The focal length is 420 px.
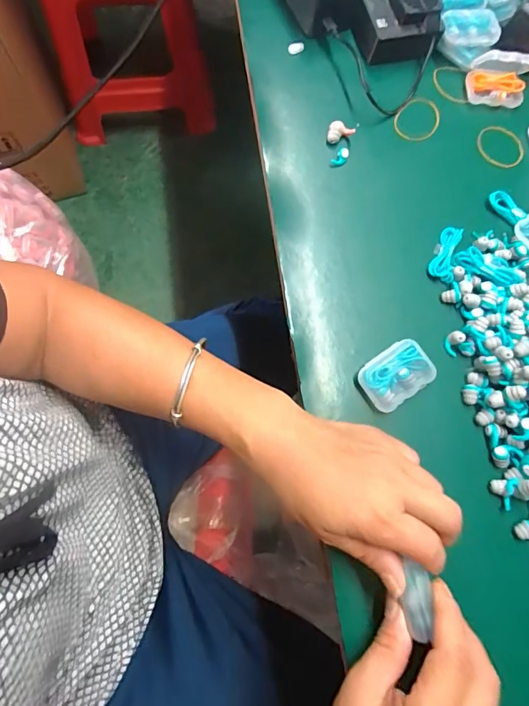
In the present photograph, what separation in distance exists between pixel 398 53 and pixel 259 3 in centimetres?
15.9

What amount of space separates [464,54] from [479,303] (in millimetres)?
254

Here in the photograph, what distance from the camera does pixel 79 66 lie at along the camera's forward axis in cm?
97.4

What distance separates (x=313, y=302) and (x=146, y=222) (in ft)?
2.87

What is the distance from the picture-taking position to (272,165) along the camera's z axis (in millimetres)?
352

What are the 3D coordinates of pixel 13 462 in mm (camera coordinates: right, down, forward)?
(-149, 61, 265)

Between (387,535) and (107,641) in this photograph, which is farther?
(107,641)

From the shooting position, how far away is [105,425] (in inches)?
15.66

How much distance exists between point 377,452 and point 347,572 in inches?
3.40

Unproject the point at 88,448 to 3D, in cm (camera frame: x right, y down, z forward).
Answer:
(-13.2, 6.6, 33.3)

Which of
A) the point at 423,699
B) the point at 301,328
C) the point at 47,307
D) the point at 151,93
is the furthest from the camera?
the point at 151,93

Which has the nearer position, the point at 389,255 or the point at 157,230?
the point at 389,255

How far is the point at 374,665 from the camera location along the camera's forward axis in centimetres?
27.9

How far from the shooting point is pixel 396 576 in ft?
0.91

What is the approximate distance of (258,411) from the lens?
0.29m

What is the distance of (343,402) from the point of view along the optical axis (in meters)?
0.33

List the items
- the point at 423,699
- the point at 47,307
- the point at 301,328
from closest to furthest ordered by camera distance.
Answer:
the point at 423,699 → the point at 47,307 → the point at 301,328

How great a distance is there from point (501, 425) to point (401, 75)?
0.33 metres

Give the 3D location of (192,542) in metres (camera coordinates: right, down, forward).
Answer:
(-0.082, 0.206, 0.524)

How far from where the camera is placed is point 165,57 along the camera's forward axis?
2.992 ft

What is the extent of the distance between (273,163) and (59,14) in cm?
90.6

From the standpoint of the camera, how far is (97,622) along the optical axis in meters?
0.36
